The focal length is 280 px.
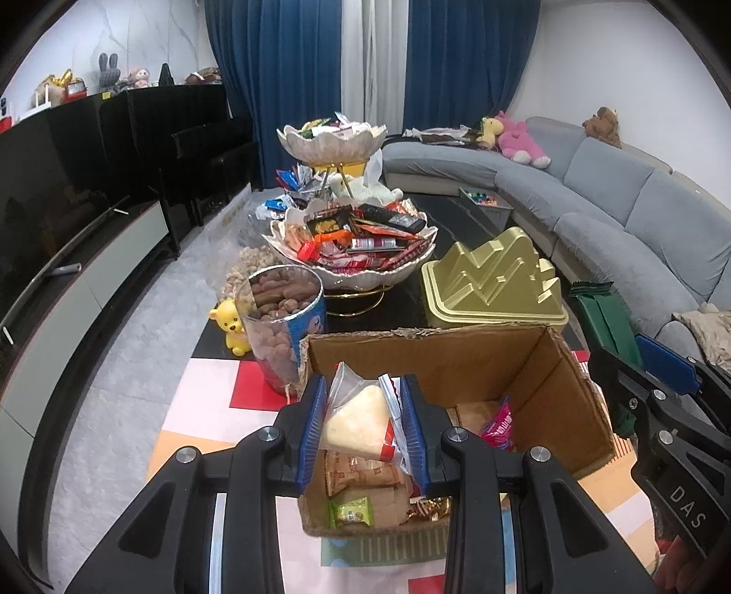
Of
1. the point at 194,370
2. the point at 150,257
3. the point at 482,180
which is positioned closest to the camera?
the point at 194,370

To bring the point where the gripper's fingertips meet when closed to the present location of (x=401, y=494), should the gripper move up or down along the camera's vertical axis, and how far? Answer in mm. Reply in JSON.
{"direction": "down", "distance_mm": 154}

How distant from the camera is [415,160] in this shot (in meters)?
1.55

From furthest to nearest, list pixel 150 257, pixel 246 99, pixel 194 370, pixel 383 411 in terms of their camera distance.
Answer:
pixel 246 99 > pixel 150 257 > pixel 194 370 > pixel 383 411

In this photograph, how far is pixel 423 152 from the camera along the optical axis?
157.3cm

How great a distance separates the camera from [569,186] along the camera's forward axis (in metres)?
1.42

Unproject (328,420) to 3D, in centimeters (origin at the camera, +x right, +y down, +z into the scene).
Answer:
(-1.5, 4.8, 11.5)

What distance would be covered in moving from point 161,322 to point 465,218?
4.186 feet

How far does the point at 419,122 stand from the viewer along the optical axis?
6.688 feet

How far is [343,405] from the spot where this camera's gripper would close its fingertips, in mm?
15

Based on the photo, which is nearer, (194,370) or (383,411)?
(383,411)

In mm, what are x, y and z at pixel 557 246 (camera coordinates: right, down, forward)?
(906, -295, 1054)

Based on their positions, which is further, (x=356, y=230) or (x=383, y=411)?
(x=356, y=230)

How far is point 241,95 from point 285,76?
0.45 m

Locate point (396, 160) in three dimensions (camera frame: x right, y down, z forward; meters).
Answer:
(0.217, -0.945, 1.579)

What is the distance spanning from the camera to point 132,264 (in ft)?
3.29

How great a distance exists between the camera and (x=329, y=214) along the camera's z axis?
1.627 feet

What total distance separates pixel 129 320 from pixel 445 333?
4.748 feet

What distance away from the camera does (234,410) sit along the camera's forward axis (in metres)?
0.33

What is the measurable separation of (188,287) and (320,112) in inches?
69.42

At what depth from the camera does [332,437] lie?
110 millimetres

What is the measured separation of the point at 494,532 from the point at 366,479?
22.7 cm

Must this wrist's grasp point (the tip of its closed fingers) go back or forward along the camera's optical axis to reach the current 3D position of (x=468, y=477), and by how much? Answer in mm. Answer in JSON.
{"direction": "back", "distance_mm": 74}

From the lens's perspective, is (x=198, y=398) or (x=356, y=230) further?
(x=356, y=230)

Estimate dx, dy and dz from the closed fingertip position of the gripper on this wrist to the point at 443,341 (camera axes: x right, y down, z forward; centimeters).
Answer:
(7.0, -0.8, 10.0)

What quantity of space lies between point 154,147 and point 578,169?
2.62 metres

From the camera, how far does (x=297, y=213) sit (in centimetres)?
51.0
